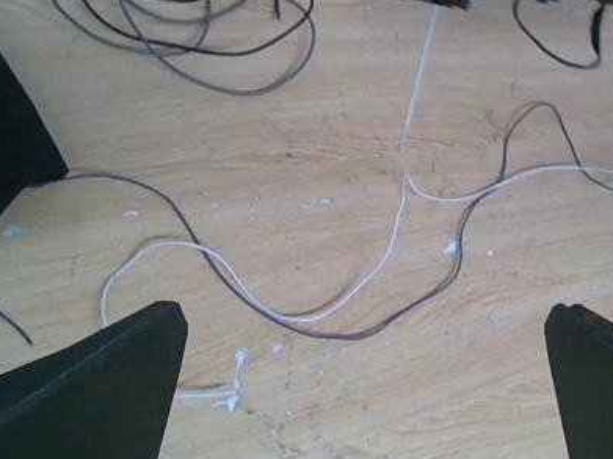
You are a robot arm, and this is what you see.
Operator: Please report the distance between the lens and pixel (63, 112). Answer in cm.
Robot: It's about 40.0 cm away.
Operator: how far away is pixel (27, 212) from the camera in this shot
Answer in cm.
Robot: That's 37.5 cm.
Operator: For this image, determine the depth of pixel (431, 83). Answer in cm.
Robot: Close to 50.6 cm.
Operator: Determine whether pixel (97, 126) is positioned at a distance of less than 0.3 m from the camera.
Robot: no
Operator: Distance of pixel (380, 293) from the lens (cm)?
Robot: Maybe 43.5 cm.
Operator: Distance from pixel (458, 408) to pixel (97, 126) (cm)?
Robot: Best guess: 31.0 cm.
